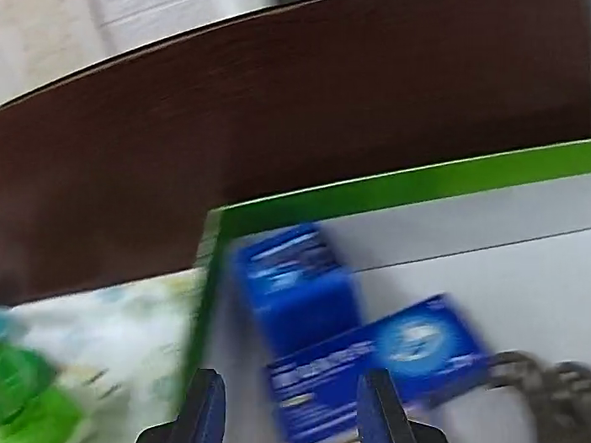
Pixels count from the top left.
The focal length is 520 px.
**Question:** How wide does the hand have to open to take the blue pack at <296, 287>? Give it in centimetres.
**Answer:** 5.1

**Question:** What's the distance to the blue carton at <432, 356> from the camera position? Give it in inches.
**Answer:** 9.5

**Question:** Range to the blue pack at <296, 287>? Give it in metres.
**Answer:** 0.253

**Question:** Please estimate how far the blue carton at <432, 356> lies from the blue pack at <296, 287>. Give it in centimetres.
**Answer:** 7.5

